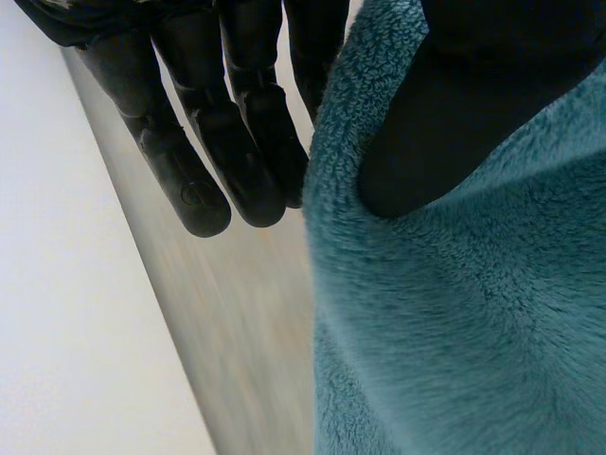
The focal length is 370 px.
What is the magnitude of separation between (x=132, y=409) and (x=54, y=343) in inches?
5.36

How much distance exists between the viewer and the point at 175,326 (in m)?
0.631

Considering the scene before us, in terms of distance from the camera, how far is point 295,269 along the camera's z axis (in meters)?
0.609

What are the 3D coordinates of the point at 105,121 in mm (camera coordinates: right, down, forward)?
(-388, -213, 722)

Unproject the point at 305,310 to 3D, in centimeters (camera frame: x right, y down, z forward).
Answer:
(0.2, 12.6, 58.9)

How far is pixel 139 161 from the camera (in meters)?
0.710

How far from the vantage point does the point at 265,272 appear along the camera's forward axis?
2.030 feet

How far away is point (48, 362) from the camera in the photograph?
0.436 m

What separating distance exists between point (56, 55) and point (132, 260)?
40.8 centimetres

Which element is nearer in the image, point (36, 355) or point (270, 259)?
point (36, 355)

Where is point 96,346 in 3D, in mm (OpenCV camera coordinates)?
(-280, 156, 497)

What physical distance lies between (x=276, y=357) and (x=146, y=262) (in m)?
0.294

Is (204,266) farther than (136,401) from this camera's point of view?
Yes

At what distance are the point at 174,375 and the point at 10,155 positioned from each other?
0.394 meters

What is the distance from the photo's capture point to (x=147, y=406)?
519 millimetres

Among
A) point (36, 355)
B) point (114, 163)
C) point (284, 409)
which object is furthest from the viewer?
point (114, 163)

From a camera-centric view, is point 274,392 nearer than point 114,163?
Yes

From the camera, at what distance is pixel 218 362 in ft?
1.966

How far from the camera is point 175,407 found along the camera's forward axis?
555 mm

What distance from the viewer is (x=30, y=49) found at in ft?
2.047

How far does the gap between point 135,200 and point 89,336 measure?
11.01 inches

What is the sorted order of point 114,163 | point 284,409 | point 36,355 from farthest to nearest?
point 114,163, point 284,409, point 36,355

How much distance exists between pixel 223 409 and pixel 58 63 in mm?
672
